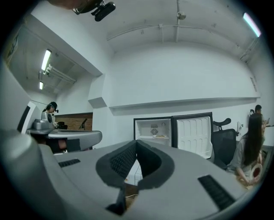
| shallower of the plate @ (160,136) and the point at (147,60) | plate @ (160,136) |
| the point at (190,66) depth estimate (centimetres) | 82 |
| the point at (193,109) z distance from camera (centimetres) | 83 |
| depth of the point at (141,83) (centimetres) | 100 |
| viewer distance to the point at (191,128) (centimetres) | 45 |
